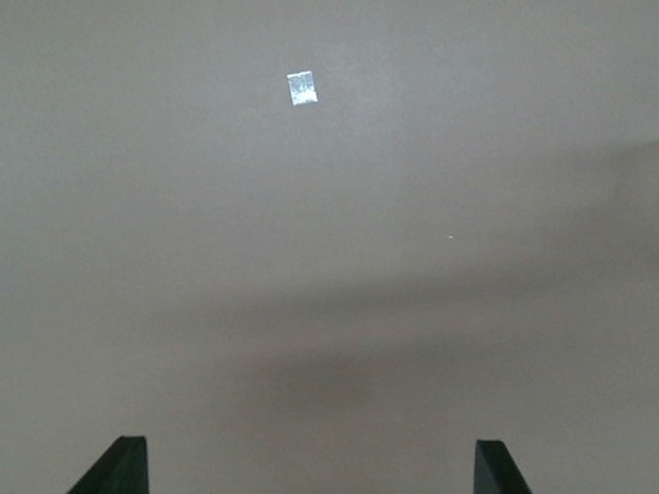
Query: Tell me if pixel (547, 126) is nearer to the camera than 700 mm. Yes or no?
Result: yes
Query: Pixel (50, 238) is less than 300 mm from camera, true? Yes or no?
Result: no
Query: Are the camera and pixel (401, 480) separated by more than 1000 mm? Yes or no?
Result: no
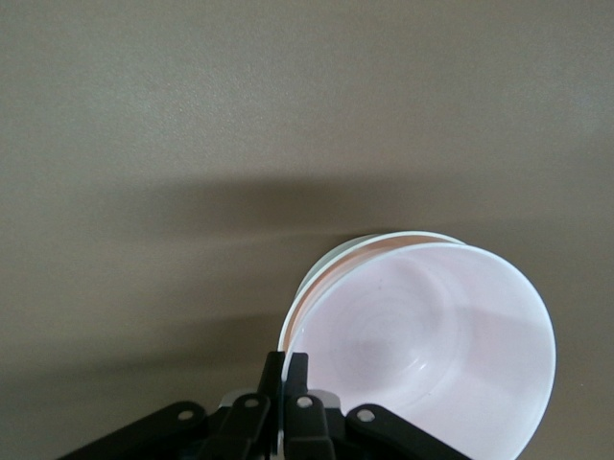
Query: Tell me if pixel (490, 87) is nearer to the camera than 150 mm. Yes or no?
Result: no
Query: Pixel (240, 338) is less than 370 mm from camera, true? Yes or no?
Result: yes
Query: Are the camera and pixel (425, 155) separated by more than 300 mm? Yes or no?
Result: no
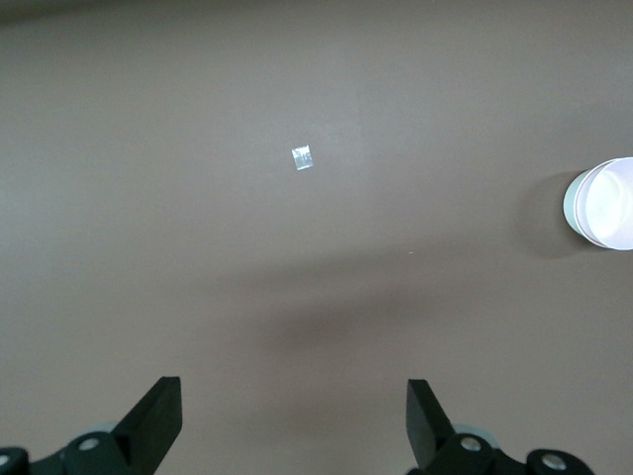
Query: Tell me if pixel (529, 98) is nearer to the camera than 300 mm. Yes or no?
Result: no
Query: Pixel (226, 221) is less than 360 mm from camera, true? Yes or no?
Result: no
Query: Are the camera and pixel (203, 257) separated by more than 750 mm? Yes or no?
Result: no
